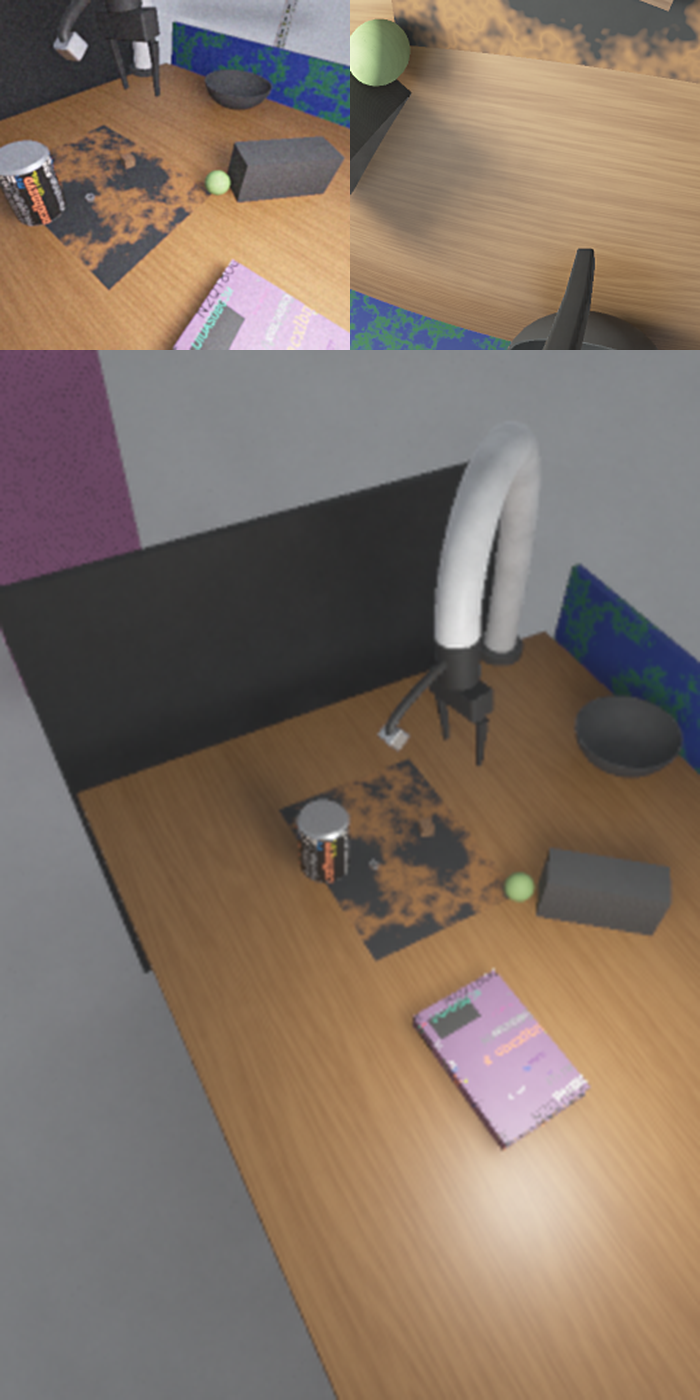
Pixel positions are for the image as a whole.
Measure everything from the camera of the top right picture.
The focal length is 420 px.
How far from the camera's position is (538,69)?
25.3 centimetres

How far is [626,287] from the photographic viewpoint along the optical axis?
1.235 ft

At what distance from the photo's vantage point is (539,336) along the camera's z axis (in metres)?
0.372

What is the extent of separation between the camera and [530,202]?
33.6cm

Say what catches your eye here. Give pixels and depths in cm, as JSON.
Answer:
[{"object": "ball", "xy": [377, 52], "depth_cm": 23.9}]

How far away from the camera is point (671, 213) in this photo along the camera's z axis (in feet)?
0.973

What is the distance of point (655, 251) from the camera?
331mm

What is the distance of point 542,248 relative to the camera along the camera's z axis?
373 mm
